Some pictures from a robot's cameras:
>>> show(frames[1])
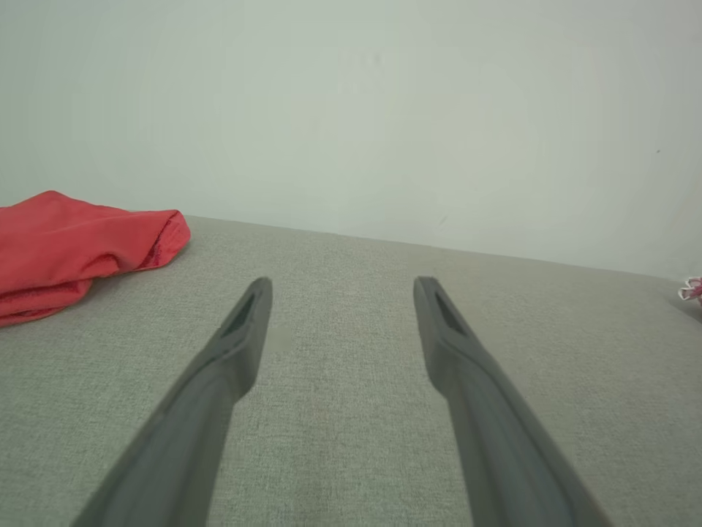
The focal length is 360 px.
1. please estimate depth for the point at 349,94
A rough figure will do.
23 inches
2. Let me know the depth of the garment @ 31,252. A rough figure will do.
10 inches
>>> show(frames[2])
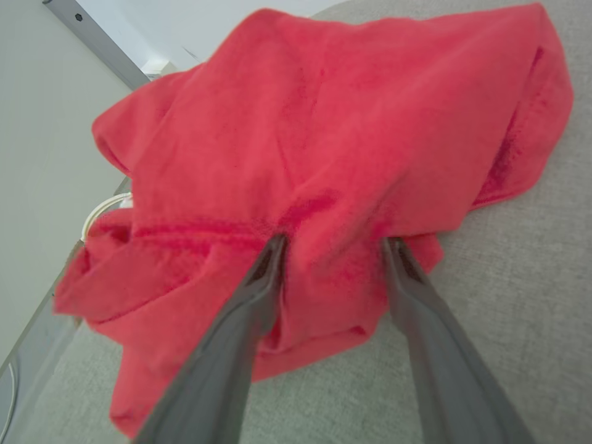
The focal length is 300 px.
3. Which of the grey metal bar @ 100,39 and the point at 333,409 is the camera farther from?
the grey metal bar @ 100,39
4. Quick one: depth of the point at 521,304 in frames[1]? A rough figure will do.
16 inches
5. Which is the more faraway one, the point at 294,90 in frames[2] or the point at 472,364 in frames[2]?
the point at 294,90 in frames[2]
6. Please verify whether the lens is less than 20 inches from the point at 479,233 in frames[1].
no
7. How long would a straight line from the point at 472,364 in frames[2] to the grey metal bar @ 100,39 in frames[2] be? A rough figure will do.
32 inches
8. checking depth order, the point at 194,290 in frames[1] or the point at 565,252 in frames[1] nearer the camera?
the point at 194,290 in frames[1]
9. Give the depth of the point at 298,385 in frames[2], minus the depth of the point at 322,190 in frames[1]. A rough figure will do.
-22 inches
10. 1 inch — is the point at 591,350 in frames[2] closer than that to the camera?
no
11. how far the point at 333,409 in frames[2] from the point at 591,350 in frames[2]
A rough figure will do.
3 inches
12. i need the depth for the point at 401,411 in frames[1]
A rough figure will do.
9 inches
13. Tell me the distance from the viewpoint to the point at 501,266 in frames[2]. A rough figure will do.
3 inches
